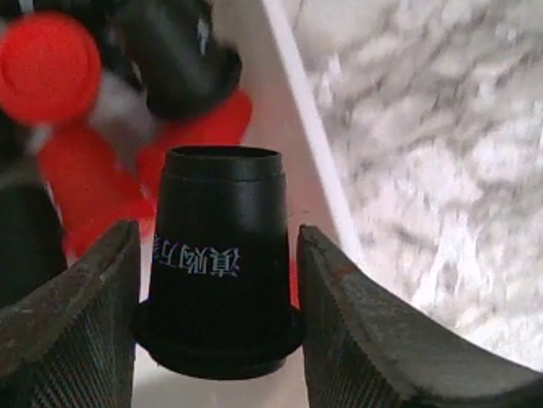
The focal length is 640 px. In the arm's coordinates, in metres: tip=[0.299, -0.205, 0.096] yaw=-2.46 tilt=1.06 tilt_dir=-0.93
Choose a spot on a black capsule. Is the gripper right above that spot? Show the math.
Black capsule: at (216, 256)
Spot straight below the gripper: (203, 236)
Offset right in the image ~ 0.002 m
Offset up in the image ~ -0.005 m
Image right, in the arm's axes = (cos(yaw), sin(yaw)) = (cos(-2.46), sin(-2.46)) = (-0.777, -0.630)
Image up, in the arm's axes = (-sin(yaw), cos(yaw)) = (0.630, -0.777)
Move = offset right * image right + offset up * image up = 0.002 * (-0.777, -0.630) + (-0.005) * (0.630, -0.777) = (-0.005, 0.003) m
Goal = tip + move = (0.299, -0.205) + (-0.005, 0.003) = (0.294, -0.202) m
Distance to move = sqrt((-0.005)**2 + 0.003**2) = 0.006 m
Lined up (within 0.02 m)? 0.006 < 0.02, so yes
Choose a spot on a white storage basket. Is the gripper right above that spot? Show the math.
White storage basket: at (262, 10)
Spot straight below the gripper: (203, 236)
Offset right in the image ~ 0.018 m
Offset up in the image ~ 0.070 m
Image right, in the arm's axes = (cos(yaw), sin(yaw)) = (cos(-2.46), sin(-2.46)) = (-0.777, -0.630)
Image up, in the arm's axes = (-sin(yaw), cos(yaw)) = (0.630, -0.777)
Move = offset right * image right + offset up * image up = 0.018 * (-0.777, -0.630) + 0.070 * (0.630, -0.777) = (0.030, -0.066) m
Goal = tip + move = (0.299, -0.205) + (0.030, -0.066) = (0.329, -0.271) m
Distance to move = sqrt(0.030**2 + (-0.066)**2) = 0.072 m
Lined up (within 0.02 m)? 0.072 >= 0.02, so no
